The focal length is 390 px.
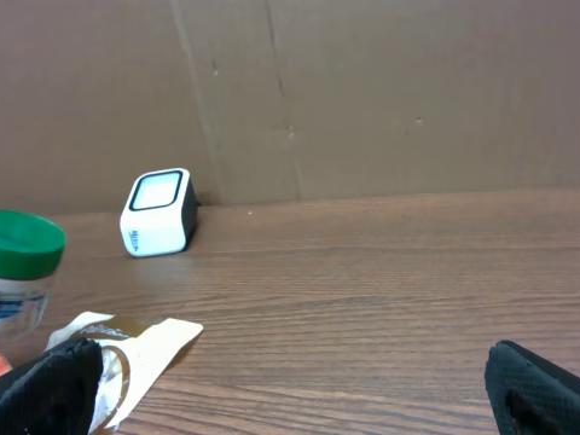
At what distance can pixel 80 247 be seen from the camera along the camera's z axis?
63.8 centimetres

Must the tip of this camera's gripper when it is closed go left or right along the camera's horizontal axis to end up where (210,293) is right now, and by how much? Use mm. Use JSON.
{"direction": "left", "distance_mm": 94}

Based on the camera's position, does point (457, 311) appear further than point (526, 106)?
No

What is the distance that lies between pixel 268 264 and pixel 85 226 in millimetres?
414

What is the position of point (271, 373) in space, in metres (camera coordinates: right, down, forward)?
(-0.016, 0.133, 0.334)

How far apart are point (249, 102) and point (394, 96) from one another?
0.218m

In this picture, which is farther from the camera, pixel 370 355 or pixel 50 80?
pixel 50 80

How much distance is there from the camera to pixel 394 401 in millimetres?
288

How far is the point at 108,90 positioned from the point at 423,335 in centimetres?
61.8

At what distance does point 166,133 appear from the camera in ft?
2.200

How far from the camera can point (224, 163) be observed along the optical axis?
667 mm

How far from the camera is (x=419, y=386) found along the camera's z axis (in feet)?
0.974

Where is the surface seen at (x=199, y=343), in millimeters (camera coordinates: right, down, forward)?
(-87, 123, 383)

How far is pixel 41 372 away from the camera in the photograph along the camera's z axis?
76 millimetres

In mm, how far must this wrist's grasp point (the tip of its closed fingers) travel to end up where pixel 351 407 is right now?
227

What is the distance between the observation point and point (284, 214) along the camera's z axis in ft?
2.038

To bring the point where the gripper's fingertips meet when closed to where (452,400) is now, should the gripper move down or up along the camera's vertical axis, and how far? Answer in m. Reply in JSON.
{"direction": "down", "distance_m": 0.099}

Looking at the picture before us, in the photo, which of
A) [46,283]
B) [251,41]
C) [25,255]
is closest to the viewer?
[25,255]

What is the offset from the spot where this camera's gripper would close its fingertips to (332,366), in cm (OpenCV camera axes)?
(3.4, 9.1, 23.4)

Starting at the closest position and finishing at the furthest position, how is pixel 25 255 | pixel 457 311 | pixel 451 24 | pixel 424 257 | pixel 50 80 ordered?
pixel 25 255 < pixel 457 311 < pixel 424 257 < pixel 451 24 < pixel 50 80

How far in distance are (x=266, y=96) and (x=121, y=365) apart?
1.350 ft

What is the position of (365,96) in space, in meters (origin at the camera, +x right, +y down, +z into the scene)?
(0.109, -0.174, 0.558)

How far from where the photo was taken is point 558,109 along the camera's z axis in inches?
19.82

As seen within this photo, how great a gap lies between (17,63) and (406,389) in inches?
31.20

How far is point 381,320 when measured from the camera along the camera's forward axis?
14.50 inches

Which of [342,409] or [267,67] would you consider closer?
[342,409]

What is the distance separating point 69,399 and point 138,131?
0.663 m
